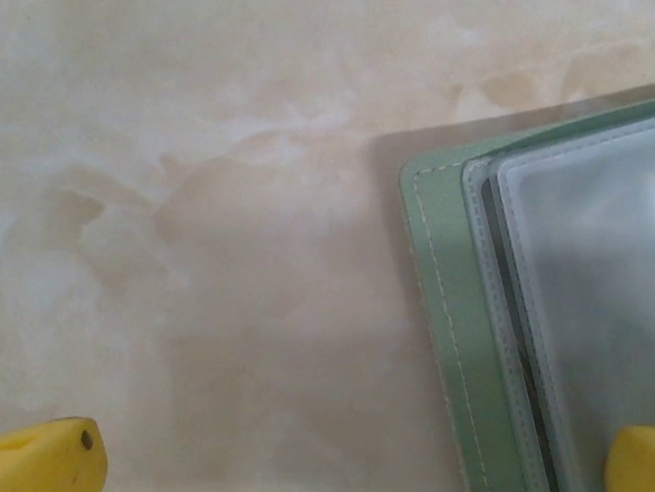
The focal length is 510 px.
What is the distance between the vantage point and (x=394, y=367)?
10.5 centimetres

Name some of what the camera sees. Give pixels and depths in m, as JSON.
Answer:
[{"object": "card holder", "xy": [444, 376], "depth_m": 0.103}]

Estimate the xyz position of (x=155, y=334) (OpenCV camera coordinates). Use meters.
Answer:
(-0.037, 0.019, 0.112)

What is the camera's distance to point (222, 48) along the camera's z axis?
0.366 feet

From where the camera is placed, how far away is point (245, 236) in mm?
110

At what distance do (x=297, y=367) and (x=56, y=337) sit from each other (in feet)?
0.180

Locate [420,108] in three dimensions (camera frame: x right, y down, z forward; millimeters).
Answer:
(19, -29, 106)

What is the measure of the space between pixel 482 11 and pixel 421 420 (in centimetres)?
8.6

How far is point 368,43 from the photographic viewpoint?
107 mm

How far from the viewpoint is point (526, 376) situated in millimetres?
96

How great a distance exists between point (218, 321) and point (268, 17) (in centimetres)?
6.6

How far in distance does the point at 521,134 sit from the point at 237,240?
0.063 m

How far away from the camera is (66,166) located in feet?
0.379

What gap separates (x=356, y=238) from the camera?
0.107 metres

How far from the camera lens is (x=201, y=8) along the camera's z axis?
11.2 cm
